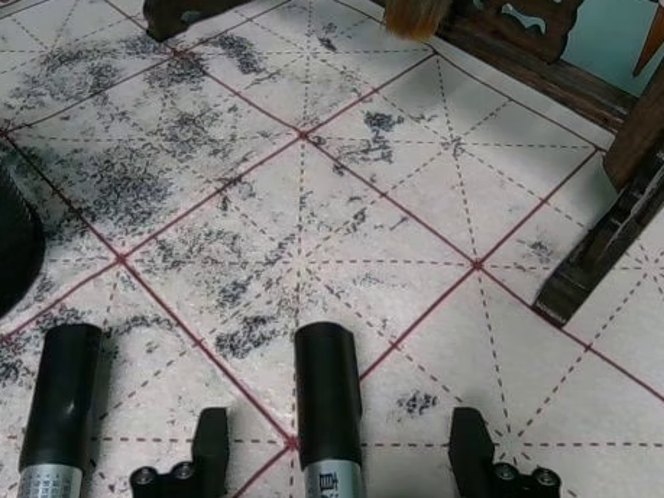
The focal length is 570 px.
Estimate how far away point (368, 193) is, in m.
0.245
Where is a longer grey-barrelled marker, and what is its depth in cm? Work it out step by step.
Location: (58, 449)
Opposite edges: (21, 454), (85, 464)
Apparent span = √((85 − 21)² + (464 − 454)²) = 65 px
Actual span ≈ 1.8 cm
Depth = focal length × actual span / apparent span = 570 × 1.8 / 65 = 15.8 cm
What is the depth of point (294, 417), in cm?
18.8
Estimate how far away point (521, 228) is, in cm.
23.6
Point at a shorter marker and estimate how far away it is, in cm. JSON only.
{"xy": [330, 436], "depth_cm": 16.7}
